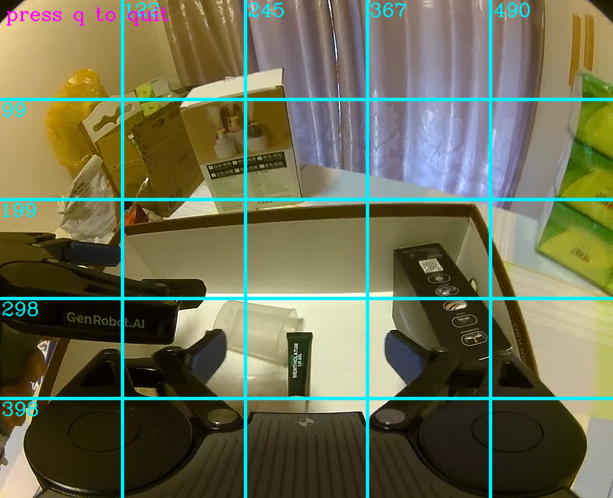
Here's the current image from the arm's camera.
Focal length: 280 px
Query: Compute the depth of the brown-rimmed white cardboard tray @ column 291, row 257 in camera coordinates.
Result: 0.265 m
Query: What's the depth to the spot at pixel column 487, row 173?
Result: 1.015 m
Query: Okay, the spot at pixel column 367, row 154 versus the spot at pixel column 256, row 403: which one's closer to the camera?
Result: the spot at pixel column 256, row 403
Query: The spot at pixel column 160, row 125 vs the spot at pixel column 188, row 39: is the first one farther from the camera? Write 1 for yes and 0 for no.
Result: 0
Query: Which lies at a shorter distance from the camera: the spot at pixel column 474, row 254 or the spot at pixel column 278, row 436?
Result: the spot at pixel column 278, row 436
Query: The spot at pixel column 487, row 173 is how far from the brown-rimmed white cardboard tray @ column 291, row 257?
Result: 1.164 m
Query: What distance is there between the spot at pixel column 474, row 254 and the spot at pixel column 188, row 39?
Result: 1.807 m
